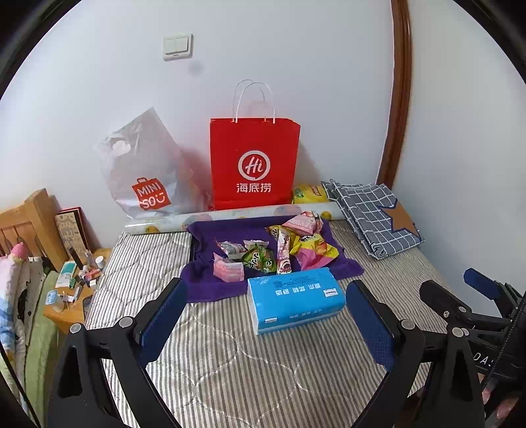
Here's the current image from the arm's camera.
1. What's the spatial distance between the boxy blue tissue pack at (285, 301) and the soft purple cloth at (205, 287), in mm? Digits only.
145
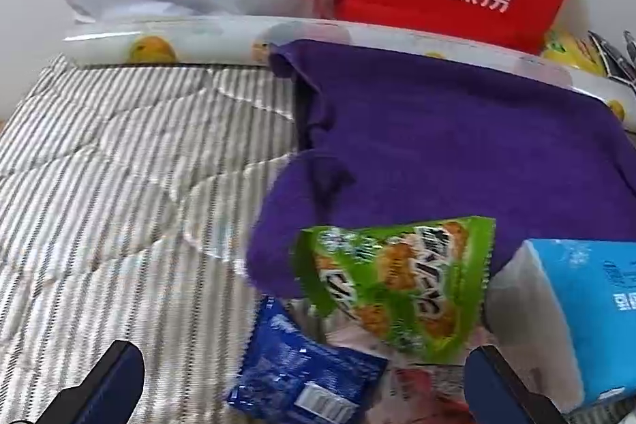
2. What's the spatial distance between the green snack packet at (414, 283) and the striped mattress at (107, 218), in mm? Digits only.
181
